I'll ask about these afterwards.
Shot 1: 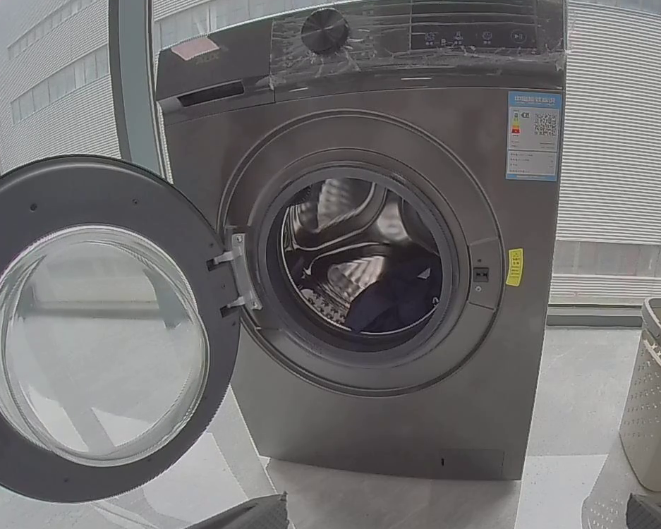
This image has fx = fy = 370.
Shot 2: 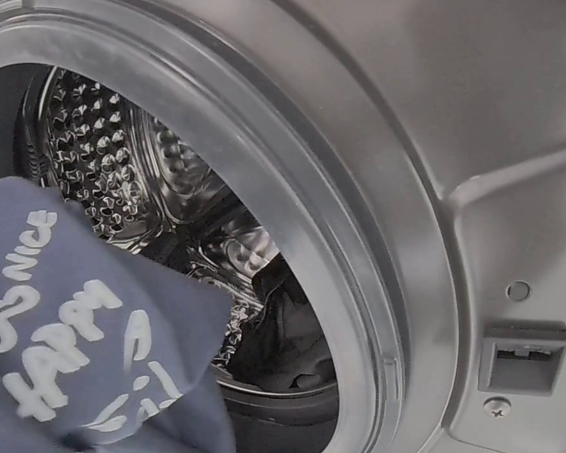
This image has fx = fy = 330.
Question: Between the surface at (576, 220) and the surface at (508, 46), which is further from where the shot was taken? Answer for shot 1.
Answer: The surface at (576, 220)

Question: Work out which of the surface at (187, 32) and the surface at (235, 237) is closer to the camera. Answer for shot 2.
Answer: The surface at (187, 32)

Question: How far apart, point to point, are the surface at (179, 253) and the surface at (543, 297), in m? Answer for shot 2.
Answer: 0.510 metres

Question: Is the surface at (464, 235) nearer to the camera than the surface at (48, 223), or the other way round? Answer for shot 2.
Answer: The surface at (464, 235)

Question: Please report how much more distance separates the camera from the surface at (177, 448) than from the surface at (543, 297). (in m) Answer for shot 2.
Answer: 0.091 metres

